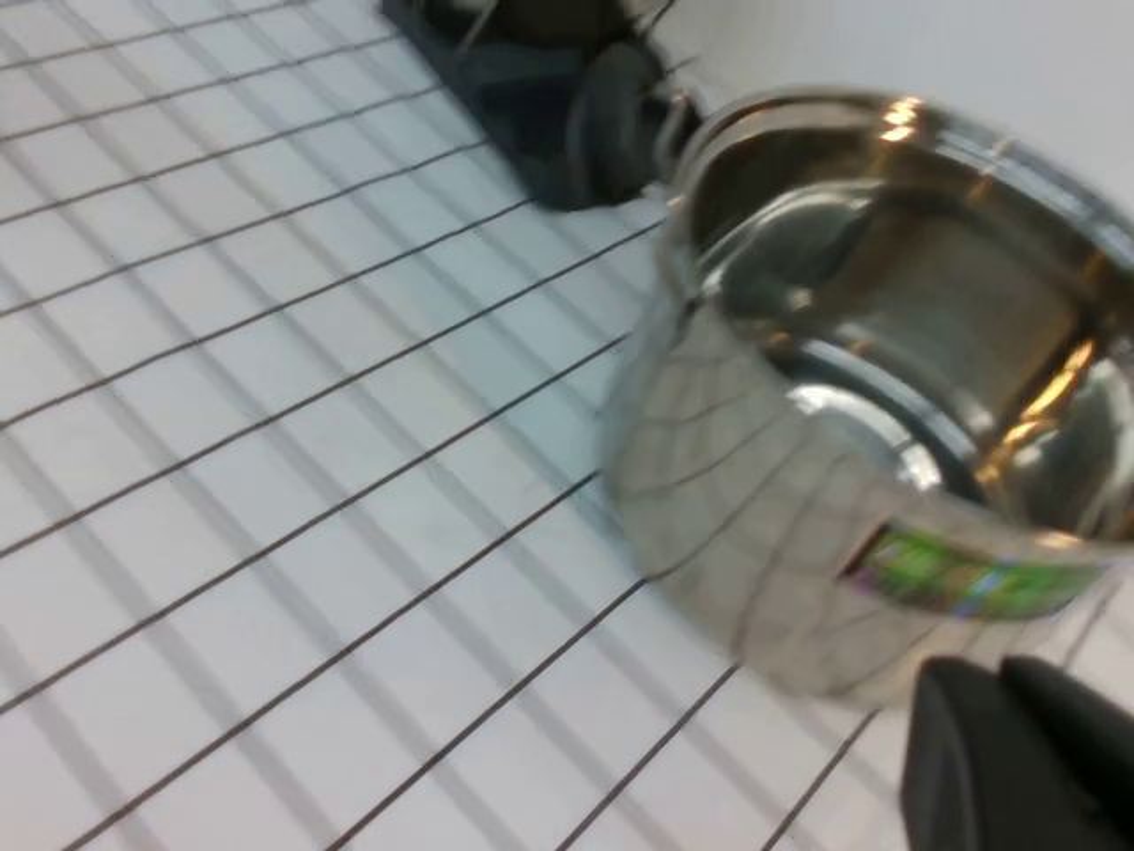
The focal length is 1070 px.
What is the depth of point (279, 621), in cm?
37.1
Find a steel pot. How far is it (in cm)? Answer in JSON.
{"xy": [869, 468], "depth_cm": 31.4}
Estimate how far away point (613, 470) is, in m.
0.42
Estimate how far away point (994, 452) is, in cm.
48.6
